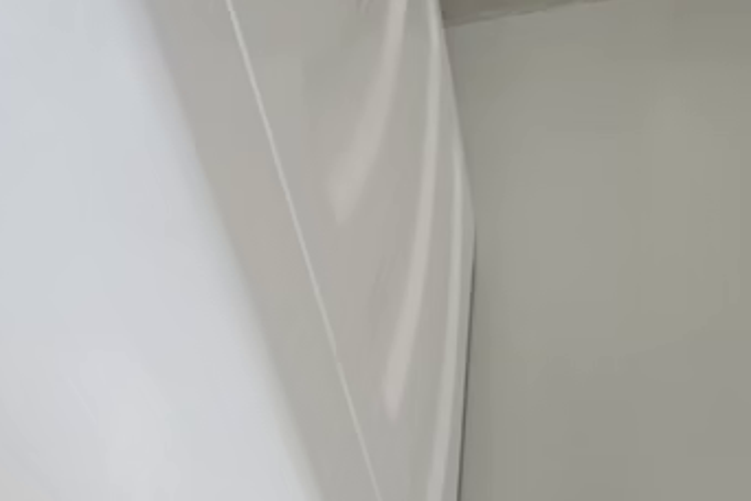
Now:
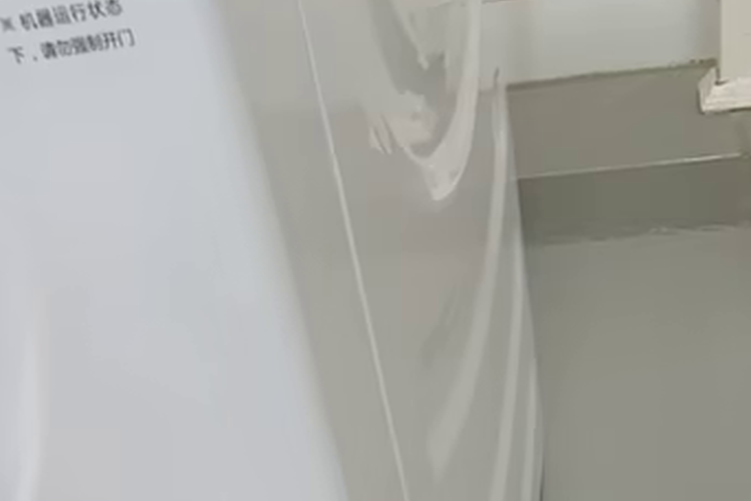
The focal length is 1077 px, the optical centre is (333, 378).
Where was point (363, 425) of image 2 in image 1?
[242, 139]
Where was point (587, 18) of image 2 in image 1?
out of view
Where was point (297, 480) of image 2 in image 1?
[165, 202]
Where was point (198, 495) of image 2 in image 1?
[54, 233]
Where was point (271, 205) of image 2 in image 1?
out of view
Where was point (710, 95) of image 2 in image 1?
out of view
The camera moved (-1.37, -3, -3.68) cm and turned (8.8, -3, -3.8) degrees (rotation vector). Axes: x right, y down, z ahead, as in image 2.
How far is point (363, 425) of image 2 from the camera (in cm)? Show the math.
Match in image 1: (242, 139)
Lens distortion: small
Corrected for the turn = (242, 139) rotated by (-8.8, 3, 3.8) degrees = (310, 305)
Disparity in y = 305 - 425 = -120 px
Pixels from centre = 305 - 378 = -73 px
Depth = (focal length · move down - pixels from centre · move ahead) / disparity = (1077 · (-3) - (-73) · (-3.68)) / (-120) = (-3231 - 268.64) / (-120) = -3499.64 / (-120) = 29.2 cm
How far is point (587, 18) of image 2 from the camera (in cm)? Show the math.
Match in image 1: out of view, so can't triangulate
Depth by eye ≈ 101.4 cm
